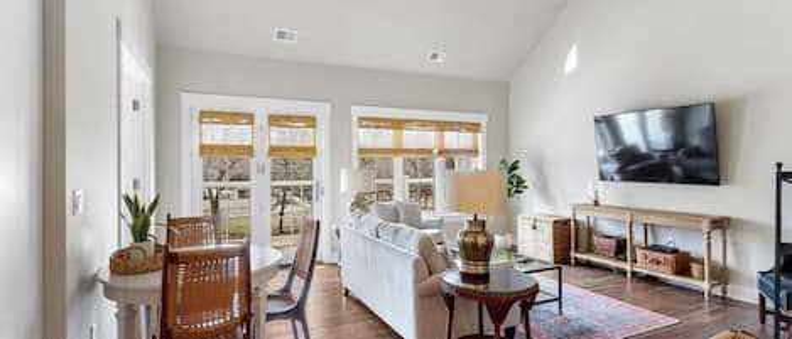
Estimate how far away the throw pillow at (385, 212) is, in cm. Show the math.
Opposite edges: (372, 212), (398, 212)
Real size ≈ 30.2 cm
Size in pixels = 398 - 372 = 26 px
Focal length ≈ 450 px
Depth = focal length · real size / size in pixels = 450 · 30.2 / 26 = 522.7 cm
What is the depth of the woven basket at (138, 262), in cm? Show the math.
Opposite edges: (109, 261), (162, 258)
Real size ≈ 27.9 cm
Size in pixels = √((162 - 109)² + (261 - 258)²) = 53 px
Depth = focal length · real size / size in pixels = 450 · 27.9 / 53 = 236.9 cm
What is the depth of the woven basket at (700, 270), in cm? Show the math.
Opposite edges: (689, 268), (720, 272)
Real size ≈ 32.2 cm
Size in pixels = √((720 - 689)² + (272 - 268)²) = 31 px
Depth = focal length · real size / size in pixels = 450 · 32.2 / 31 = 467.4 cm
